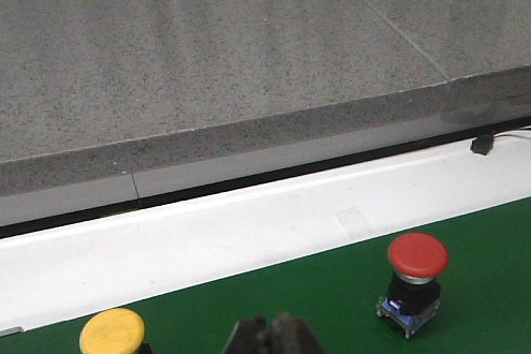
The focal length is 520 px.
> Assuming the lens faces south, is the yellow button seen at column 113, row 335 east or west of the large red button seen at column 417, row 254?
east
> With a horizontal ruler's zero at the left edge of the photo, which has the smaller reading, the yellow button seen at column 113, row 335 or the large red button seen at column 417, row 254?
the yellow button
